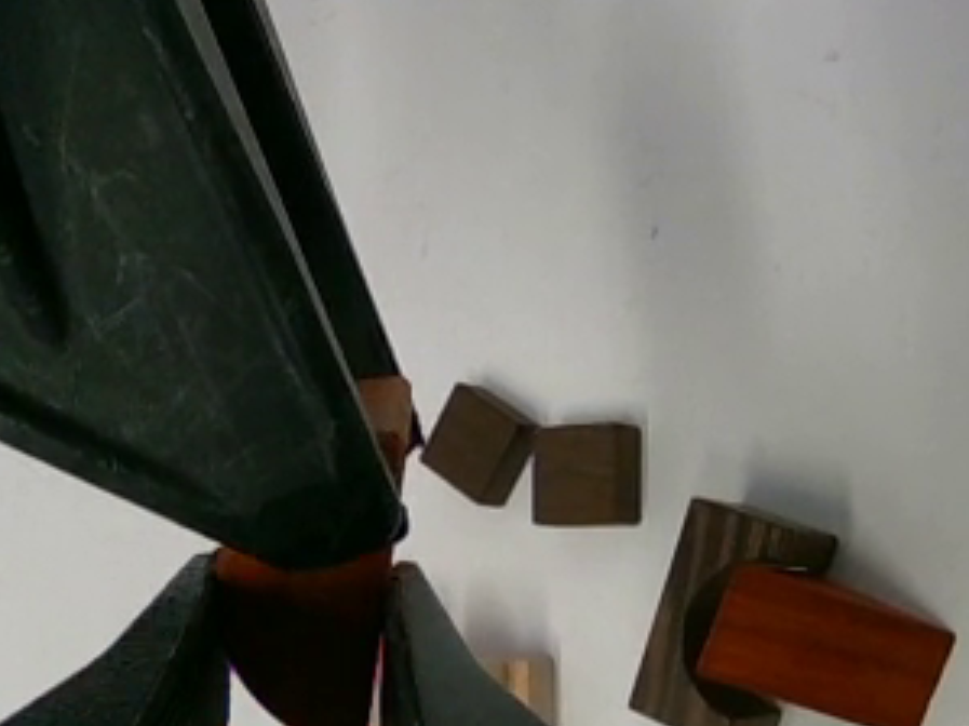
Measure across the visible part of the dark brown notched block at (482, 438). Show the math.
Real size ≈ 3.1 cm
Endpoints: (458, 488), (501, 401)
Apparent size = √((501 − 458)² + (488 − 401)²) = 97 px
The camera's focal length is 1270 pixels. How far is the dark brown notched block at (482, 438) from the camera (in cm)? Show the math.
Depth = focal length × real size / apparent size = 1270 × 3.1 / 97 = 40.6 cm
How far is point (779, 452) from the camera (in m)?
0.350
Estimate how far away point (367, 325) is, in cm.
16.1
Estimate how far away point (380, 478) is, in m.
0.119
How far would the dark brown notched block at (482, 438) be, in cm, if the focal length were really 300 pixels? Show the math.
Depth = focal length × real size / apparent size = 300 × 3.1 / 97 = 9.6 cm
